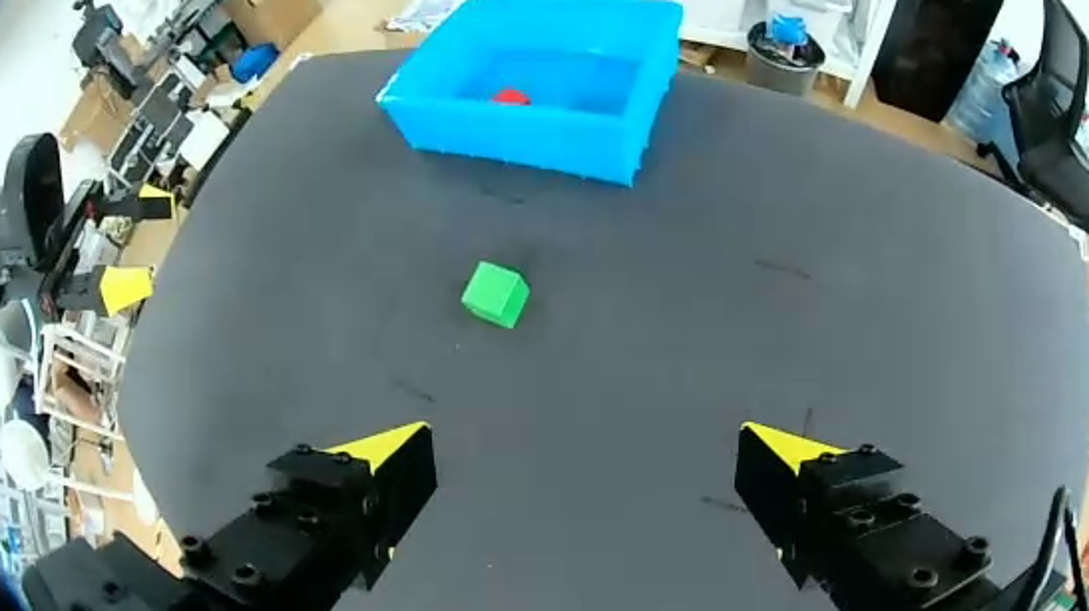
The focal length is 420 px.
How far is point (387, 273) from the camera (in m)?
0.304
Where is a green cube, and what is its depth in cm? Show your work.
Pixel: (498, 295)
Opposite edges: (469, 282), (523, 305)
Apparent size = sqrt((523 - 469)^2 + (305 - 282)^2) = 59 px
True size ≈ 3.9 cm
Distance = focal length * true size / apparent size = 420 * 3.9 / 59 = 27.8 cm
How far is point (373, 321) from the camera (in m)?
0.289
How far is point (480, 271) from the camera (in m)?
0.263
